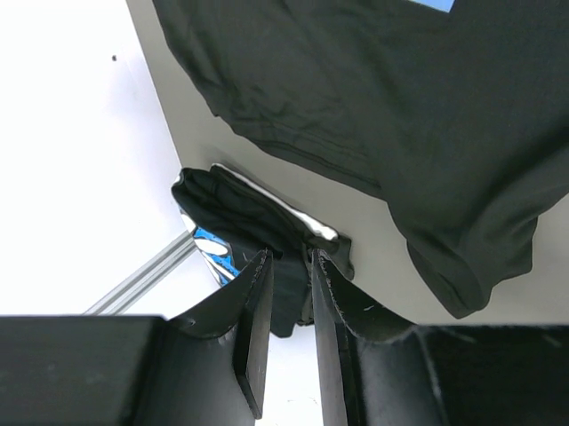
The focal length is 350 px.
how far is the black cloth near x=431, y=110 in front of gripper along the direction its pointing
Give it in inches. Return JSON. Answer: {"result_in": 4.6}
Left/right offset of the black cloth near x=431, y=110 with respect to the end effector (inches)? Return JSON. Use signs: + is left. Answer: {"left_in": -3.6}
